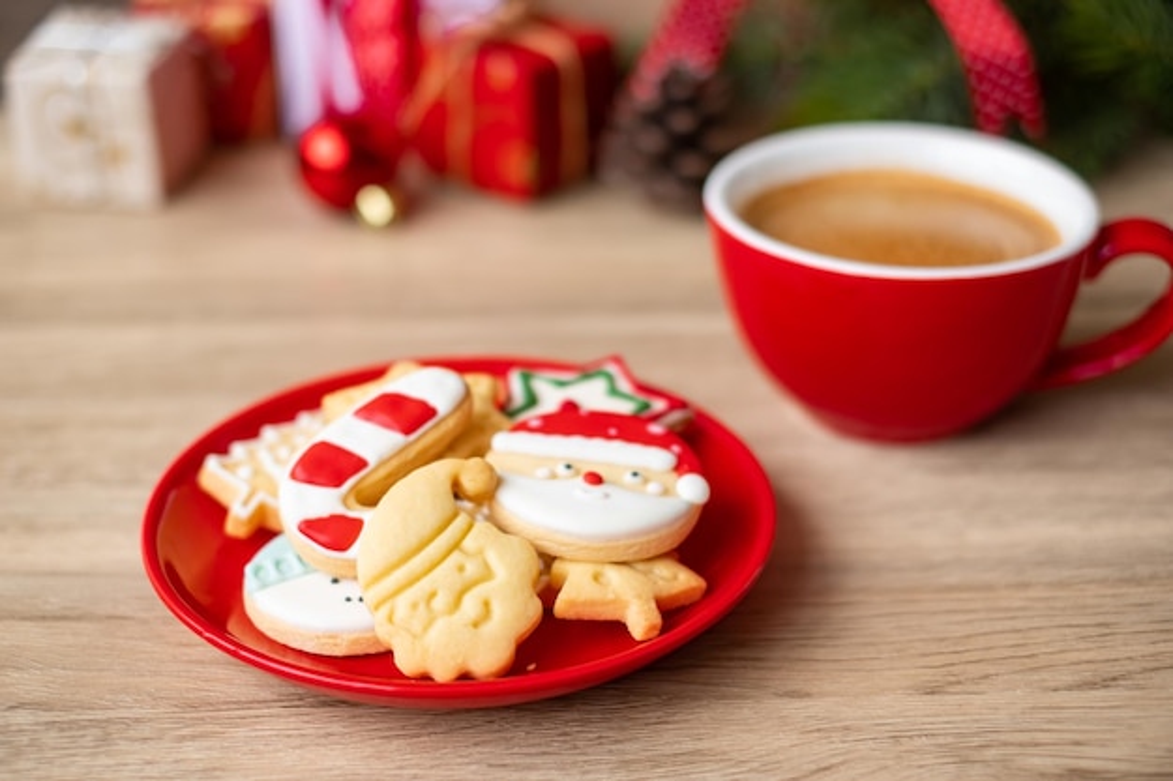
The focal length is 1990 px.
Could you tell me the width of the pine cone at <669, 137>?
The true width of the pine cone at <669, 137> is 5.0 cm.
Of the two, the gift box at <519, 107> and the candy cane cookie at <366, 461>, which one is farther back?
Seen from the camera, of the gift box at <519, 107> and the candy cane cookie at <366, 461> the further one is the gift box.
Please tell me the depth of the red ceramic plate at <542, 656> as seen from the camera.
From the lens, the red ceramic plate at <542, 656> is about 46.5 cm away.
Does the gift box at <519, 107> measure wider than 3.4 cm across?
yes
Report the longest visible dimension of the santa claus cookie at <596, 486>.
A ruler laid along the santa claus cookie at <596, 486> would read about 5.4 cm.
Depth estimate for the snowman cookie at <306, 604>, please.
Relative to the camera, the snowman cookie at <306, 604> sits at a depth of 46.1 cm.
